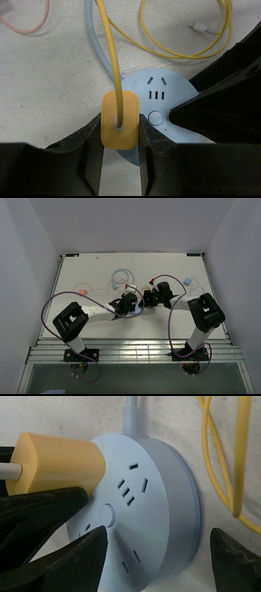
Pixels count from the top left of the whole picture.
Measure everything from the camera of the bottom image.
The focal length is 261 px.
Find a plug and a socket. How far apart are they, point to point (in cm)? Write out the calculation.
Plug: pixel (56, 465), depth: about 13.4 cm
Socket: pixel (149, 521), depth: about 13.8 cm
Offset in the image plane: about 5.6 cm
Depth offset = 13.8 - 13.4 = 0.4 cm
Total distance = sqrt(offset in the image plane^2 + depth offset^2) = sqrt(5.6^2 + 0.4^2) = 5.6 cm
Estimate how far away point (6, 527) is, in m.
0.132
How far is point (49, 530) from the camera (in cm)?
15.6
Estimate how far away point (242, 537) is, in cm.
13.9
